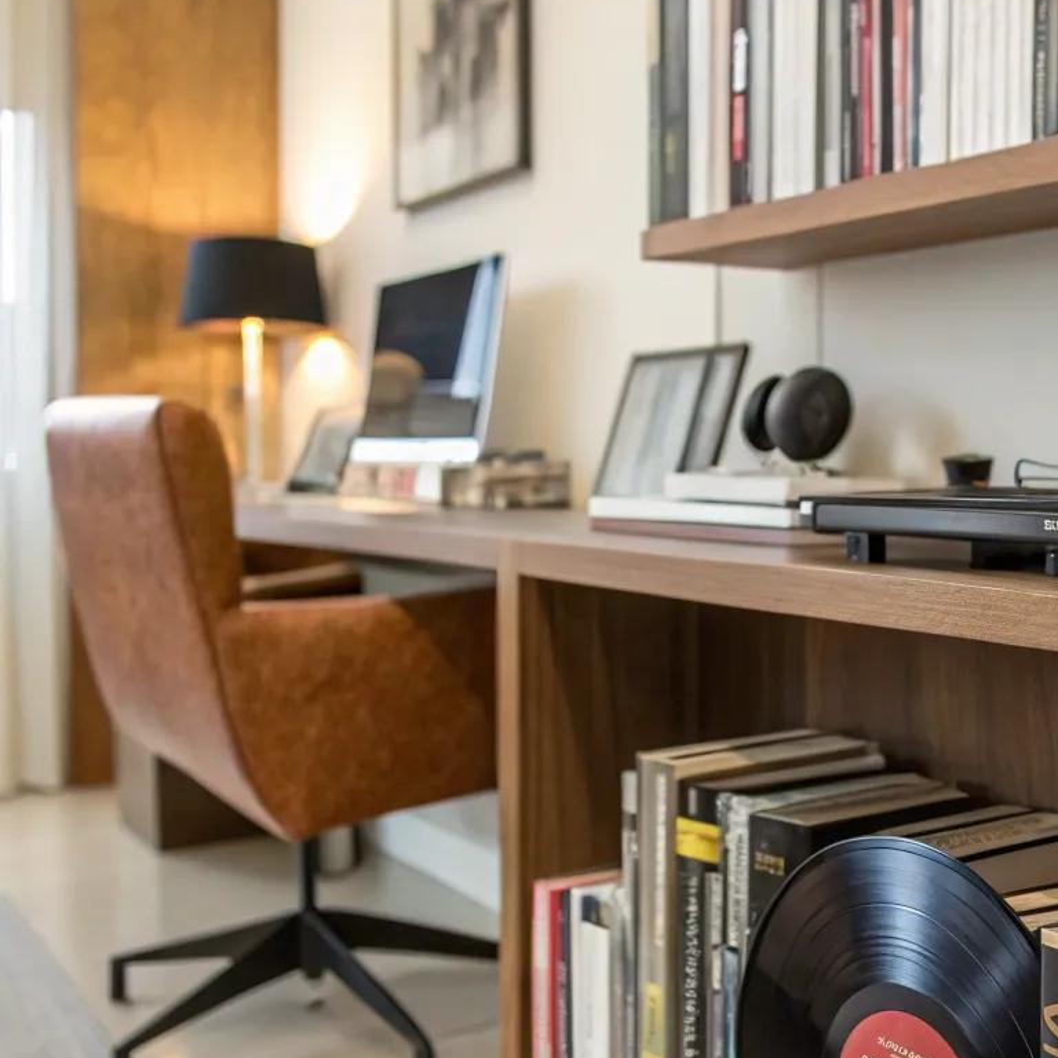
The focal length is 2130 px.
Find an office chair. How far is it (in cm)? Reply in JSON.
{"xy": [263, 695], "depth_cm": 289.0}
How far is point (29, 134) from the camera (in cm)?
473.0
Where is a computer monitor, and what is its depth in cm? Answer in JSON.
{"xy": [434, 367], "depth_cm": 378.0}
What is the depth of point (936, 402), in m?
2.808
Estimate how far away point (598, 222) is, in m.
3.537
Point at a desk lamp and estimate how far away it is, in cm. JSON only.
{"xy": [252, 310], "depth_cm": 444.8}
